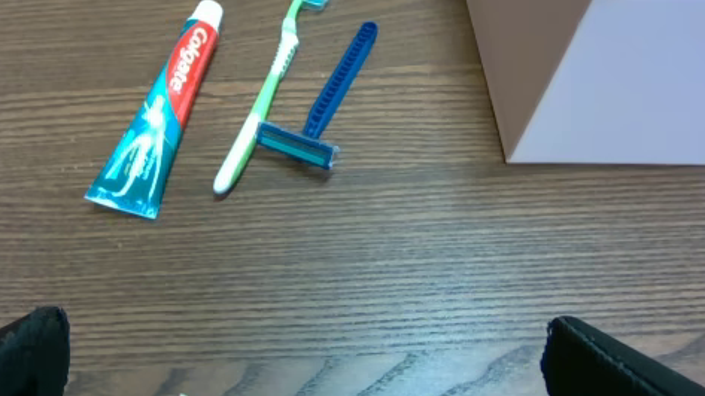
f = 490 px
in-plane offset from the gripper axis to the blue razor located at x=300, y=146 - left by 0.01 m; down by 0.03 m
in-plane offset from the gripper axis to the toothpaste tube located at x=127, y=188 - left by 0.09 m; down by 0.04 m
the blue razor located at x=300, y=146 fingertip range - 0.15 m
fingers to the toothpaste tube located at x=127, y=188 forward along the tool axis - 0.13 m
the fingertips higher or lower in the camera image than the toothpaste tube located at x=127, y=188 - lower
